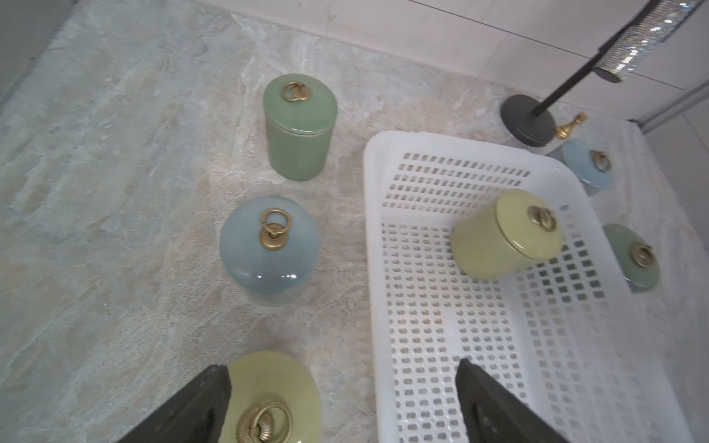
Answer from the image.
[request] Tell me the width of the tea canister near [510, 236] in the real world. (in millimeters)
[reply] About 71 millimeters.
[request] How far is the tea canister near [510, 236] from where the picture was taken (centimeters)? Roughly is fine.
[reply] That's 24 centimeters.
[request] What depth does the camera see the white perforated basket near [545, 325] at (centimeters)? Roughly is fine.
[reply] Around 29 centimeters.
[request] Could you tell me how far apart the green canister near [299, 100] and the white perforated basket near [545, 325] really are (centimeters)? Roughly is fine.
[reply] Roughly 36 centimeters.
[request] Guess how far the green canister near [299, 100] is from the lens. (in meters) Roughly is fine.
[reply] Roughly 0.25 meters.
